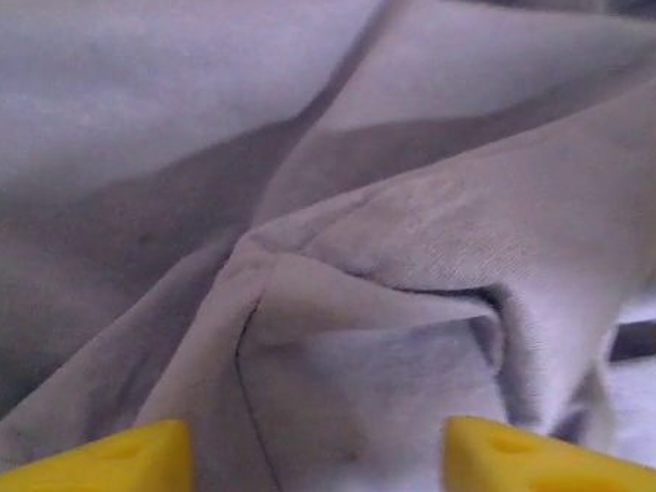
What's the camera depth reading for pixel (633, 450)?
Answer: 0.149 m
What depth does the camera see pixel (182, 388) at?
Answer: 0.095 m
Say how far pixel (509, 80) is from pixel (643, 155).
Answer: 0.039 m
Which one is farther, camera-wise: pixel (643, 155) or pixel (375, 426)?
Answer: Pixel (643, 155)
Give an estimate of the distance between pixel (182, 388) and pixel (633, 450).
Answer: 0.118 m
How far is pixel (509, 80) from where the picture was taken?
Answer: 0.151 m
